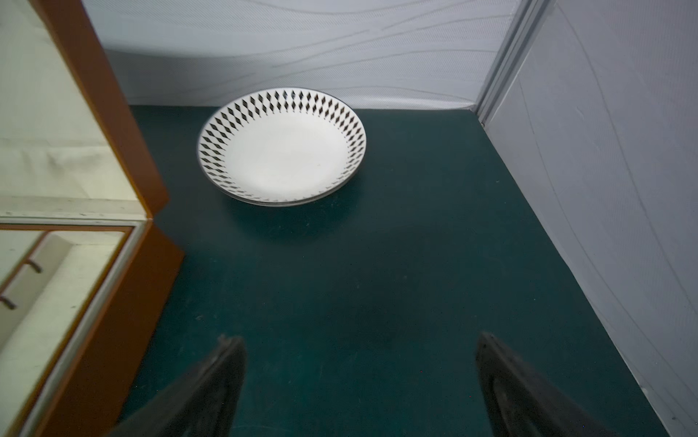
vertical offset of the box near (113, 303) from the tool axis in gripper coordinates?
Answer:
4.3 cm down
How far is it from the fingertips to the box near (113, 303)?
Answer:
~19.0 cm
